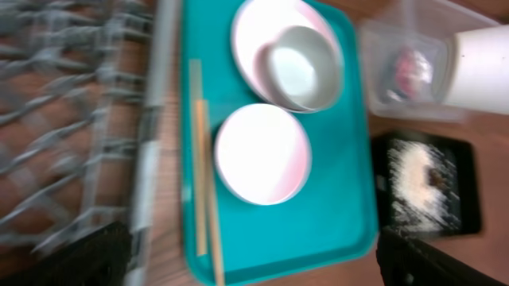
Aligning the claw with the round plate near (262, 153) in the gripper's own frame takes 9 mm to the right and 77 mm down.
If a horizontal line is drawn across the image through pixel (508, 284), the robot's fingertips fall above it.
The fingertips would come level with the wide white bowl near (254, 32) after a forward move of 331 mm.
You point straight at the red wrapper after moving 235 mm to the right and 4 mm up.
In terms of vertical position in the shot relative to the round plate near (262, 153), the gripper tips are further down.
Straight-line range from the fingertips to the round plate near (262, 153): 221 mm.
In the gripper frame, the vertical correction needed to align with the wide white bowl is 53 mm up.
